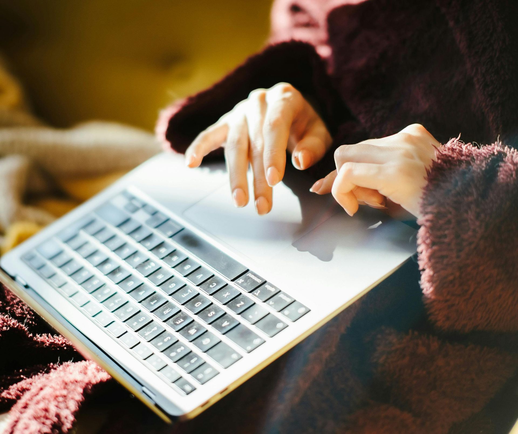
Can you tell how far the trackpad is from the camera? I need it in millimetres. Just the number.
515
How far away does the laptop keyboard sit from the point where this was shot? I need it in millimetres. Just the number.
487
